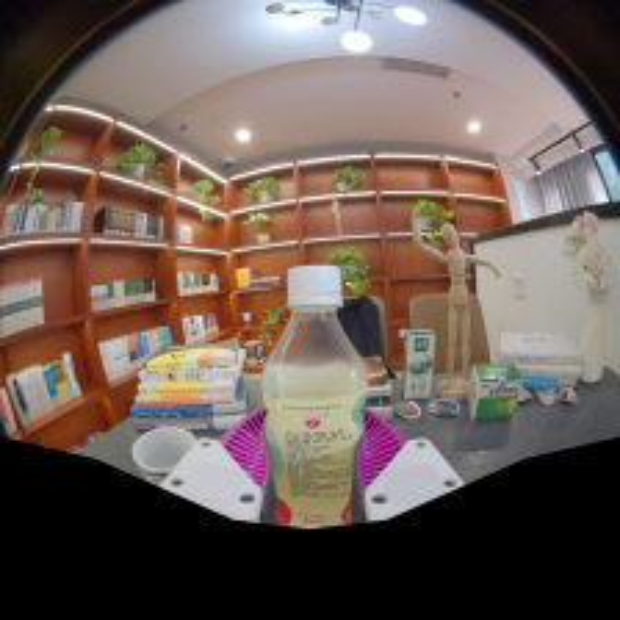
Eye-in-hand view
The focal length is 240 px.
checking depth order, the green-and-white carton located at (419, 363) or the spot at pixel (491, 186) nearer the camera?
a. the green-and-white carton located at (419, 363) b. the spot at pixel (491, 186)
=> a.
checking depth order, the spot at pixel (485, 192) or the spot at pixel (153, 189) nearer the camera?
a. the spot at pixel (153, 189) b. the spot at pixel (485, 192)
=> a.
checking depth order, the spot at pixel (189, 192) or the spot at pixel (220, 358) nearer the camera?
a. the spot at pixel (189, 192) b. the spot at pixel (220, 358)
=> b.
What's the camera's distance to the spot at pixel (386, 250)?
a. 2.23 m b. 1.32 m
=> a.
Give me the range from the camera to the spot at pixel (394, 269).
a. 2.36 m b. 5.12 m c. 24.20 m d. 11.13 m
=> a.
